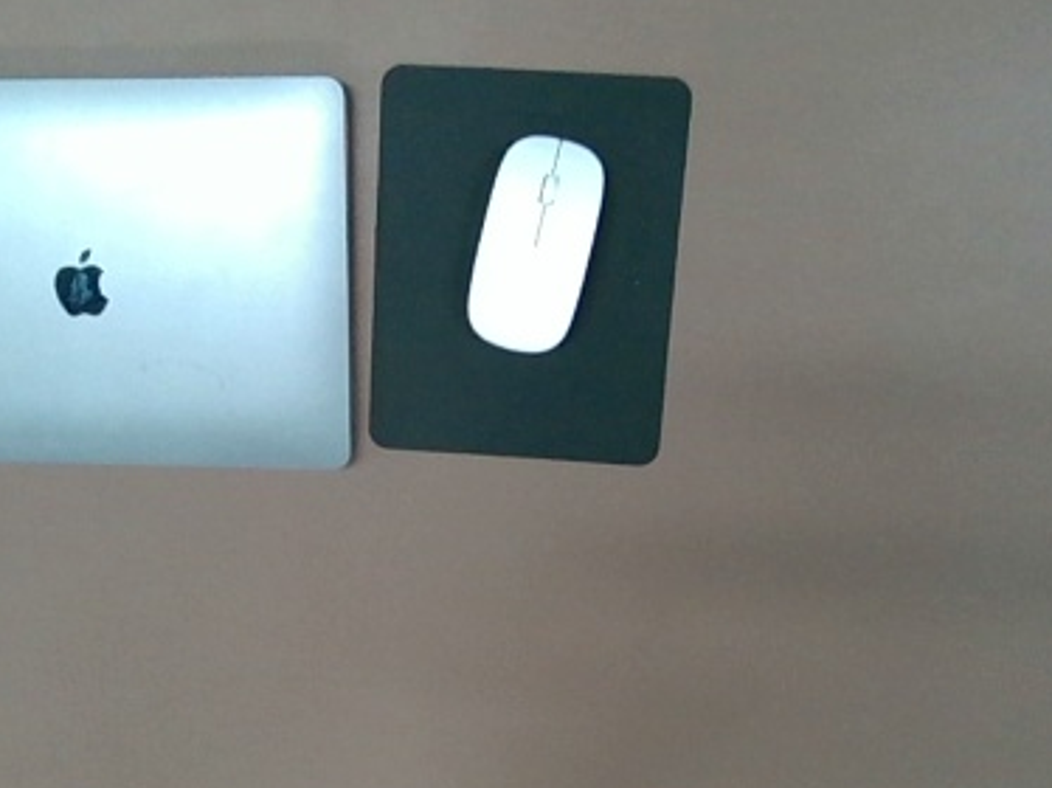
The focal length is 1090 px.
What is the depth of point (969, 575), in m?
0.62
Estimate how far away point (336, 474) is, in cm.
62.9
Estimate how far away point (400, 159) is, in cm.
58.8
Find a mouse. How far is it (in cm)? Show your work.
Pixel: (538, 226)
Endpoints: (509, 350), (561, 140)
Apparent size = √((561 - 509)² + (350 - 140)²) = 216 px
Physical size ≈ 11.4 cm
Distance from the camera = focal length · physical size / apparent size = 1090 · 11.4 / 216 = 57.5 cm
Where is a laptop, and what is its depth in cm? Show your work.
Pixel: (77, 268)
Endpoints: (74, 79), (78, 459)
Apparent size = √((78 - 74)² + (459 - 79)²) = 380 px
Physical size ≈ 21.0 cm
Distance from the camera = focal length · physical size / apparent size = 1090 · 21.0 / 380 = 60.2 cm
